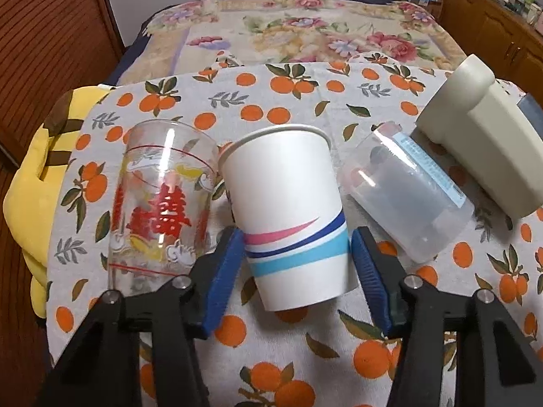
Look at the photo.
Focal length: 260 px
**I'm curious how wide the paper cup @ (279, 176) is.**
approximately 5.1 cm

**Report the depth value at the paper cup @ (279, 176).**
approximately 11.6 cm

